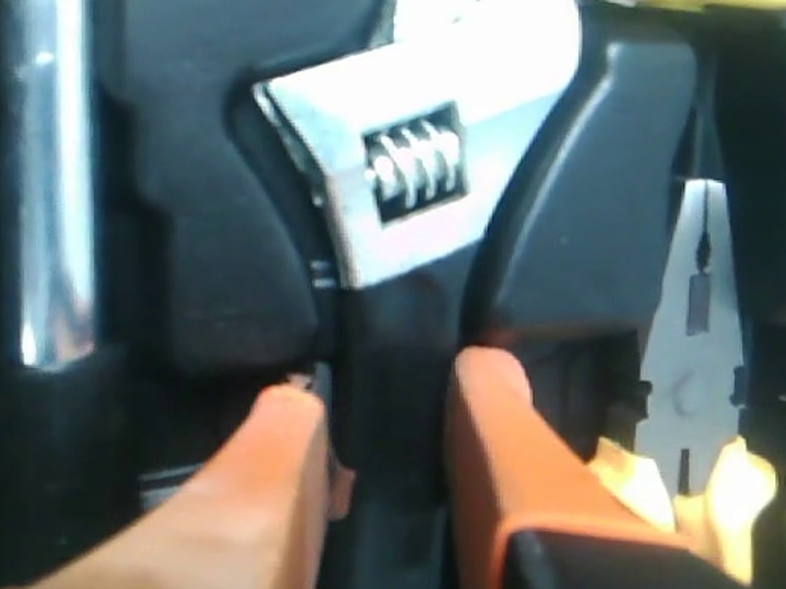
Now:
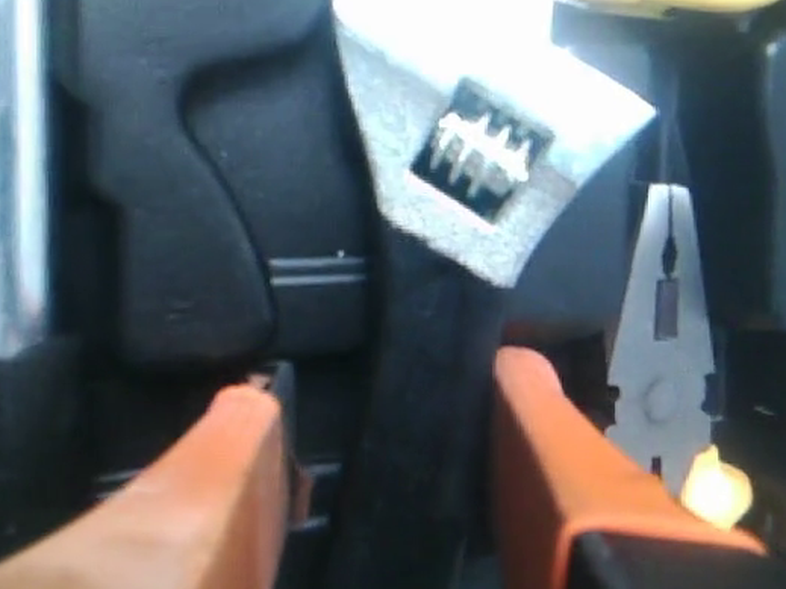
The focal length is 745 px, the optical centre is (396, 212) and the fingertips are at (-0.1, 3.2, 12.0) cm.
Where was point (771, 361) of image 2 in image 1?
out of view
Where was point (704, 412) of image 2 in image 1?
[732, 404]
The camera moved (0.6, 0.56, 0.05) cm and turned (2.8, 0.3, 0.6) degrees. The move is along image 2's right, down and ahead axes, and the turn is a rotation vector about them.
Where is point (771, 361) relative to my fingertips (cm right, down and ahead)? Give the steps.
Same point in image 1: out of view, so can't triangulate
Depth ≈ 15.1 cm
Right of the camera = (x - centre x) · depth / focal length = (771 - 396) · 15.1 / 745 = 7.6 cm
Down from the camera = (y - centre y) · depth / focal length = (361 - 212) · 15.1 / 745 = 3.0 cm
From the fingertips = (right, down, depth) - fingertips = (7.6, 3.0, 15.1) - (-0.1, 3.2, 12.0) = (7.7, -0.2, 3.1) cm
Between the fingers? no
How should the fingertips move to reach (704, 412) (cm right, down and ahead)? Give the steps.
Same point in image 1: (732, 404)
Lens distortion: small
With the camera's turn undone = (732, 404) rotated by (-2.8, -0.3, -0.6) degrees = (734, 439)
Shift in x = 734 - 704 = 30 px
Pixels from centre = 734 - 396 = 338 px
Depth = (focal length · move right - pixels from centre · move ahead) / shift = (745 · 0.6 - 338 · 0.05) / 30 = (447 - 16.9) / 30 = 430.1 / 30 = 14.3 cm
Right of the camera = (x - centre x) · depth / focal length = (704 - 396) · 14.3 / 745 = 5.9 cm
Down from the camera = (y - centre y) · depth / focal length = (412 - 212) · 14.3 / 745 = 3.8 cm
From the fingertips = (right, down, depth) - fingertips = (5.9, 3.8, 14.3) - (-0.1, 3.2, 12.0) = (6.0, 0.6, 2.3) cm
Between the fingers? no
